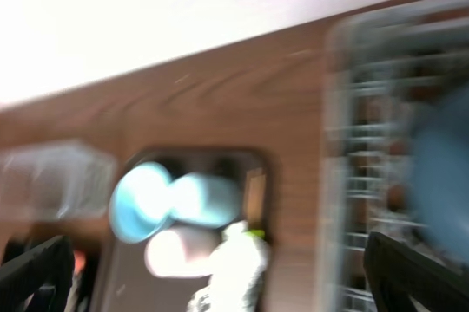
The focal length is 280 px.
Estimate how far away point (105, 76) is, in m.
0.687
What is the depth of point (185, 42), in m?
0.527
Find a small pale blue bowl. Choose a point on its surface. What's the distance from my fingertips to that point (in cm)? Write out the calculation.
Where the fingertips would meet: pixel (220, 258), depth ≈ 9.5 cm
Small pale blue bowl: pixel (139, 206), depth ≈ 48.6 cm
Ahead = object depth − fingertip depth = 48.6 − 9.5 = 39.1 cm
Right of the fingertips ≈ -14.0 cm
Down from the fingertips ≈ 5.5 cm
Total distance = √(ahead² + right² + down²) = √(39.1² + (-14.0)² + 5.5²) = 41.9 cm
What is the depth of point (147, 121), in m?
0.571
